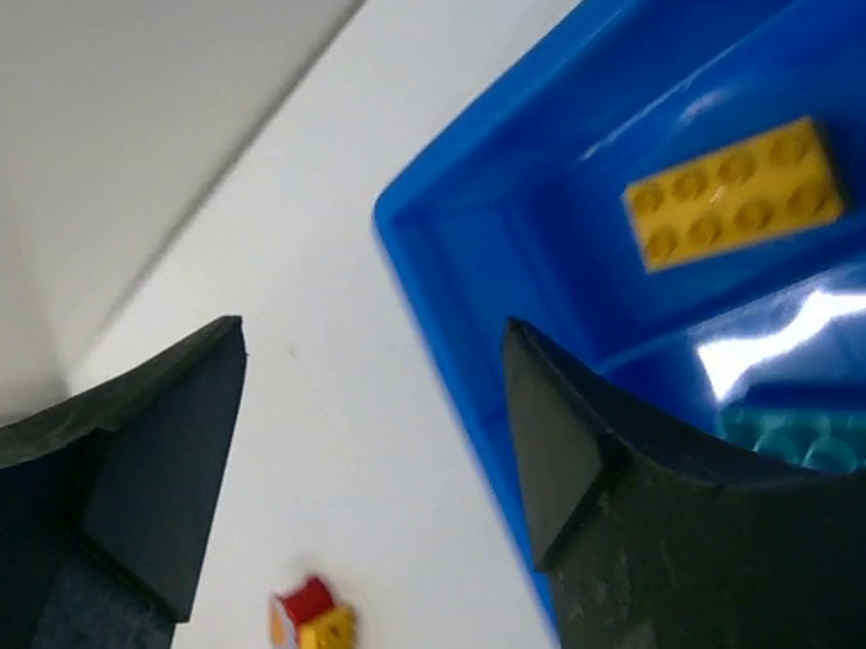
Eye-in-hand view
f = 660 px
Question: So if I just push forward from here, do I pass within 50 mm of the yellow brick located at (730, 194)? Return a boolean.
Answer: False

Question: Depth of the yellow brick located at (730, 194) from the viewer?
Answer: 217 mm

